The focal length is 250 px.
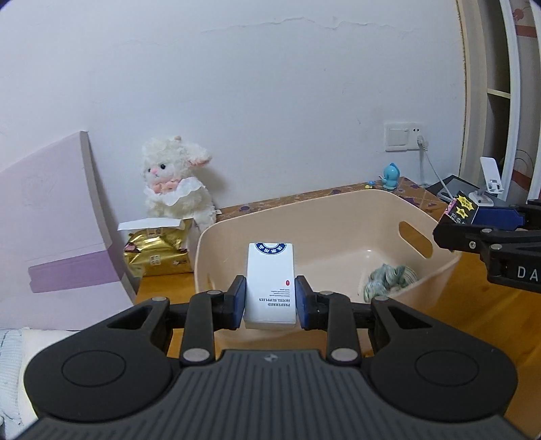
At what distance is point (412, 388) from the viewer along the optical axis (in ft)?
0.138

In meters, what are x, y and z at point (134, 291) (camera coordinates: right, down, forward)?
(-0.385, 0.197, 0.613)

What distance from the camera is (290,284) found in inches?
5.68

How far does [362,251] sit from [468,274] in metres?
0.207

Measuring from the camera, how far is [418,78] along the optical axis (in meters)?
0.578

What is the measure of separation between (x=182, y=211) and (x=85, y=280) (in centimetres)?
37.1

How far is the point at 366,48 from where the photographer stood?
1.697ft

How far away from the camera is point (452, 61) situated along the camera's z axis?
558 mm

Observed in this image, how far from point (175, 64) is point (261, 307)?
0.552 m

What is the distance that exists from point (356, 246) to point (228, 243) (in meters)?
0.221

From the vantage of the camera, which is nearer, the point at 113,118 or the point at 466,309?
the point at 466,309

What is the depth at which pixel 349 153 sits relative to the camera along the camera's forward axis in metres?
0.654

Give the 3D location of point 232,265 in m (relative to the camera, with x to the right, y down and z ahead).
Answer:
(-0.060, 0.067, 0.374)

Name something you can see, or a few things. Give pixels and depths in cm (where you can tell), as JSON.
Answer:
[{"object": "white plush lamb", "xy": [176, 179], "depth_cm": 48.1}, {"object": "crumpled greenish cloth", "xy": [389, 279], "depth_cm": 32.2}, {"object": "wall socket", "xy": [404, 136], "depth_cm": 65.8}, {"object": "lilac board", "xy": [57, 237], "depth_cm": 47.9}, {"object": "small blue figurine", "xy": [391, 177], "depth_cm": 62.5}, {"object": "worktop", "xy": [490, 315]}]

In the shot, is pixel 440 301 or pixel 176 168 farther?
pixel 176 168

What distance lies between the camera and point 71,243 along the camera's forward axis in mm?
493

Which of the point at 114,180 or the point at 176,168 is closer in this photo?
the point at 176,168

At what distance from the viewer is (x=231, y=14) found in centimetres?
42.5
